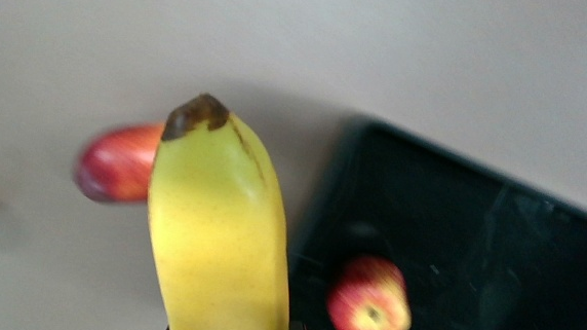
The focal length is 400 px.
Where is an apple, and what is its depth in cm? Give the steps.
Location: (368, 300)
Edges: (328, 309), (407, 295)
Span in pixels = √((407 - 328)² + (309 - 295)²) = 80 px
Actual span ≈ 6.5 cm
Depth = focal length × actual span / span in pixels = 400 × 6.5 / 80 = 32.5 cm
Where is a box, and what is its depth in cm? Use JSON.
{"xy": [413, 179], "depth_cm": 34.6}
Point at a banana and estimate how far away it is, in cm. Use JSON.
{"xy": [221, 282], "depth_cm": 10.5}
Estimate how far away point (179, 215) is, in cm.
9.6
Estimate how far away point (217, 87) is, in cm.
33.8
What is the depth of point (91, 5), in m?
0.324
